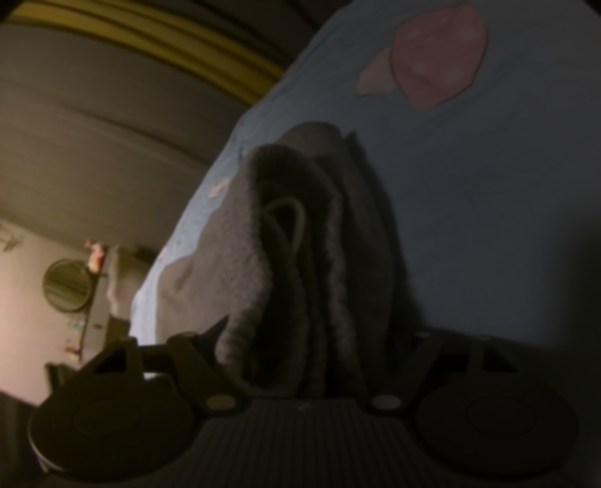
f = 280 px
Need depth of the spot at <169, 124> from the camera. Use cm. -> 107.0
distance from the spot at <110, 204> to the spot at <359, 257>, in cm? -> 176.4
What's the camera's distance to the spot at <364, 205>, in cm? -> 13.6
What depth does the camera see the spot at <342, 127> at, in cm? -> 22.8
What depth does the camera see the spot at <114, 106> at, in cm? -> 93.2
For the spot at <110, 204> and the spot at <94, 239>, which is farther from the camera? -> spot at <94, 239>
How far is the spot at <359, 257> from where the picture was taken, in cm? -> 12.5
